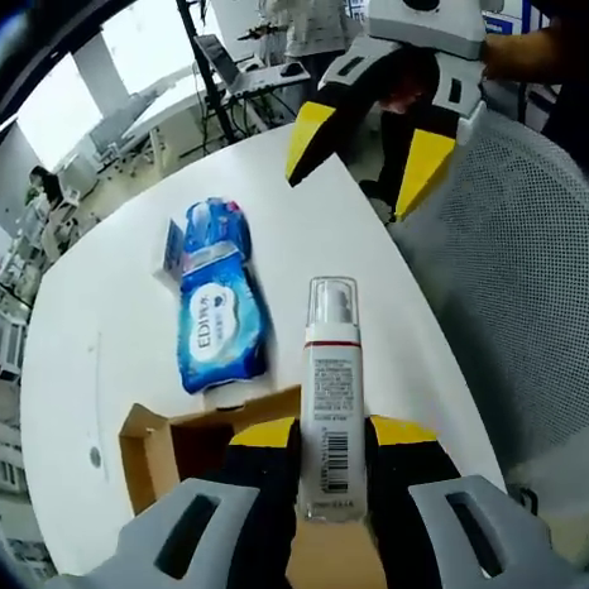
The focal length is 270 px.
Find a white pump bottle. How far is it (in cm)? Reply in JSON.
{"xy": [333, 379], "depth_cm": 10.9}
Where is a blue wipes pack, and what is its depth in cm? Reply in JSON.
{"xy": [218, 311], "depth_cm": 31.2}
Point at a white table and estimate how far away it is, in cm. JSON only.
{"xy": [110, 303], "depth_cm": 40.4}
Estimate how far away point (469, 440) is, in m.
0.236
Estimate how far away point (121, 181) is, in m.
2.405
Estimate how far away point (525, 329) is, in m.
0.217
